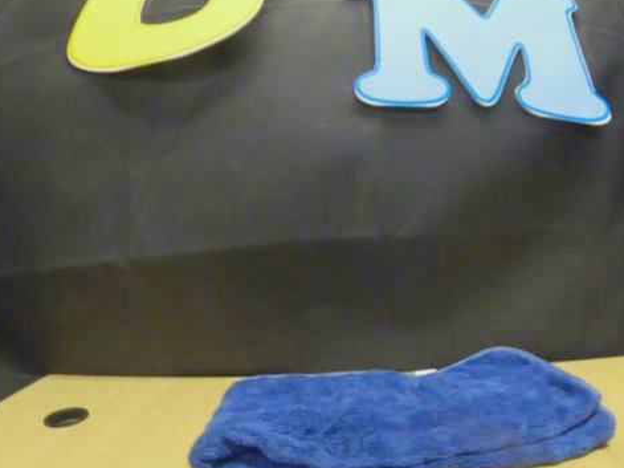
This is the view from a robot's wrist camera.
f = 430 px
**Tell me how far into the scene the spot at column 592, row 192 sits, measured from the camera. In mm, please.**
roughly 522mm

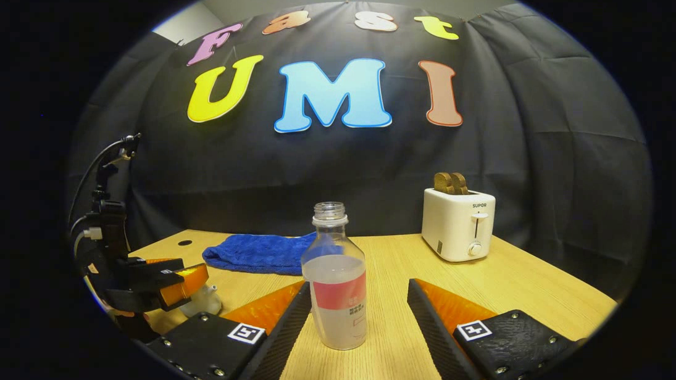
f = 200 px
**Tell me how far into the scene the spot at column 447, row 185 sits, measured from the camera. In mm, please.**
roughly 410mm

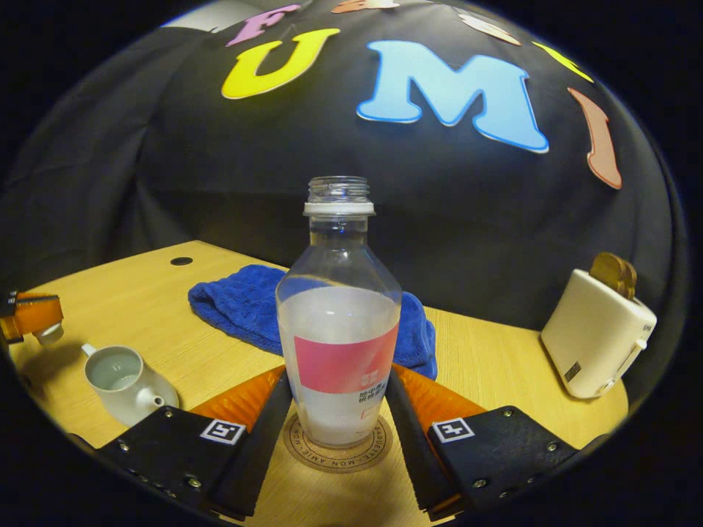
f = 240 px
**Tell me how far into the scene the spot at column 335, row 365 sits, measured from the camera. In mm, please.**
roughly 89mm

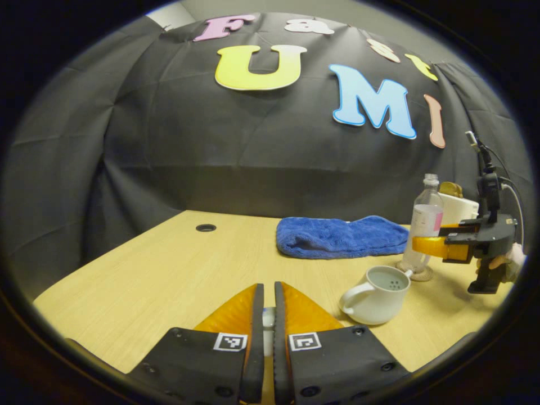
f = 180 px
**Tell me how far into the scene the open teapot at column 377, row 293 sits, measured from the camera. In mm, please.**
roughly 154mm

